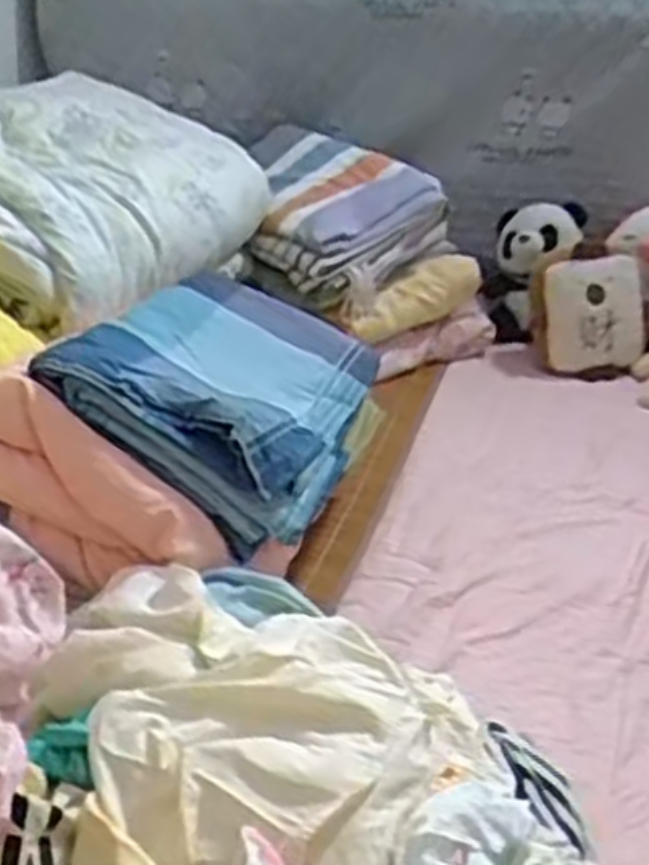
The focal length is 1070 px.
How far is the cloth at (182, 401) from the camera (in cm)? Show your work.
Endpoints: (68, 338), (299, 542)
Physical span ~ 32.0 cm
Apparent span = sqrt((299 - 68)**2 + (542 - 338)**2) = 308 px
Depth = focal length * physical span / apparent span = 1070 * 32.0 / 308 = 111.2 cm
